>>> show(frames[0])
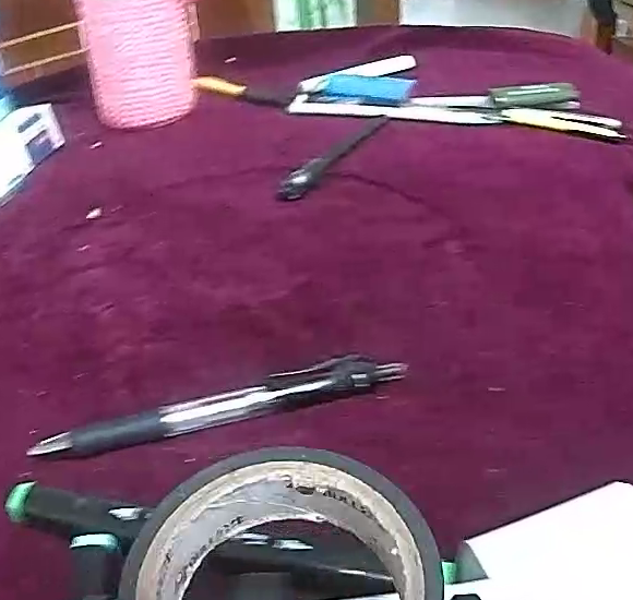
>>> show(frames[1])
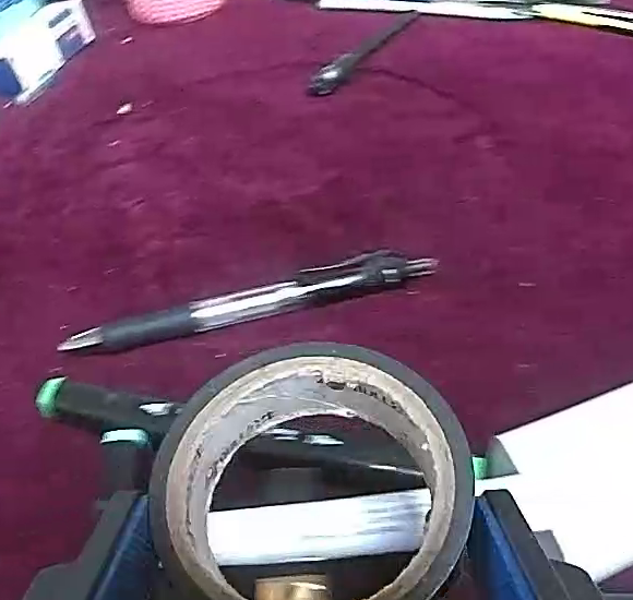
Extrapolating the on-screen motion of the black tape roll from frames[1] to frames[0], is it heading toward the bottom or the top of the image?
The bottom.
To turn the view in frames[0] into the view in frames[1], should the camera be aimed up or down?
Down.
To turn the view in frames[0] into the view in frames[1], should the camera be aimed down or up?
Down.
